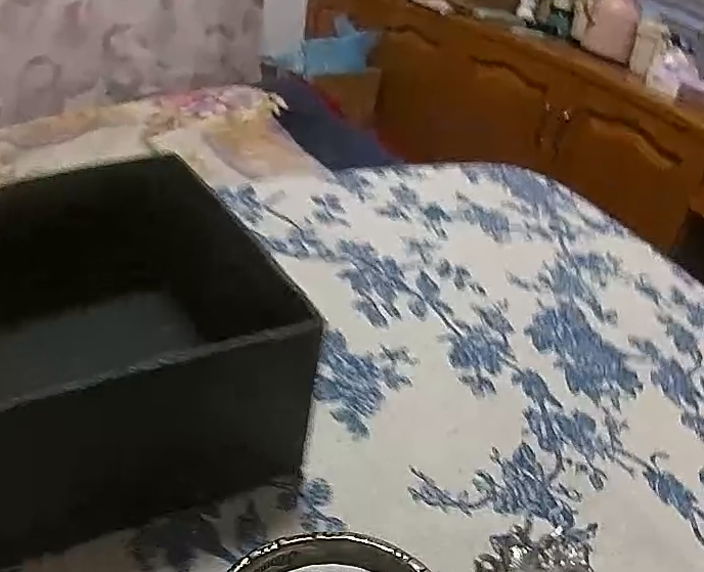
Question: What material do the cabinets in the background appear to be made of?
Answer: They appear to be made of brown wood.

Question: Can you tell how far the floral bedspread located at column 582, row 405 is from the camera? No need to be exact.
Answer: 24 cm

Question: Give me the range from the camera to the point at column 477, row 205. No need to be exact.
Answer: 39 cm

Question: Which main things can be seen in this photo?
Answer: Open box, floral cloth, shiny ring-shaped object, cabinets, patterned wall

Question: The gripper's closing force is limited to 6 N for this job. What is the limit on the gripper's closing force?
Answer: 6 N

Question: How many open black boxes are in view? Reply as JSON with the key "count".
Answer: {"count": 1}

